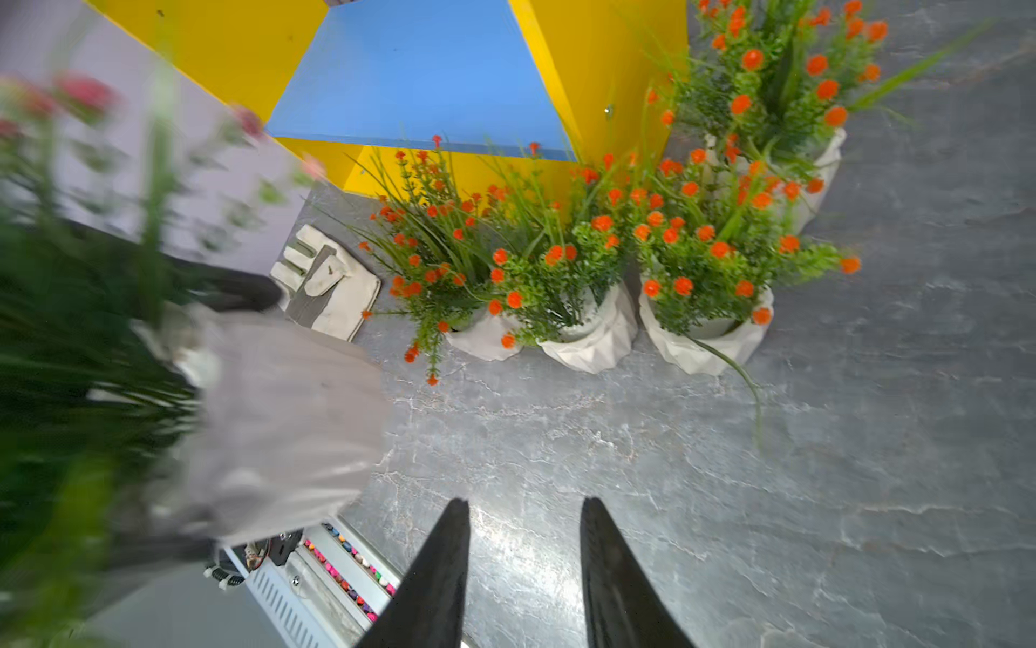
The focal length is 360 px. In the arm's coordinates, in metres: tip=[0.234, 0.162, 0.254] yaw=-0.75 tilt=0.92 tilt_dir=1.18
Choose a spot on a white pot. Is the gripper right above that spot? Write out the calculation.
White pot: at (735, 343)
Going straight down, the gripper lands at: (645, 486)
Offset right in the picture ≈ 0.075 m
Offset up in the picture ≈ 0.084 m
Picture right, in the arm's axes = (cos(yaw), sin(yaw)) = (cos(-0.75), sin(-0.75)) = (0.732, -0.682)
Picture up, in the arm's axes = (-sin(yaw), cos(yaw)) = (0.682, 0.732)
Move = offset right × picture right + offset up × picture up = 0.075 × (0.732, -0.682) + 0.084 × (0.682, 0.732) = (0.112, 0.010) m
Goal = tip + move = (0.234, 0.162) + (0.112, 0.010) = (0.346, 0.172) m
Length of the move = √(0.112² + 0.010²) = 0.112 m
Lined up (within 0.02 m)? 0.112 ≥ 0.02, so no
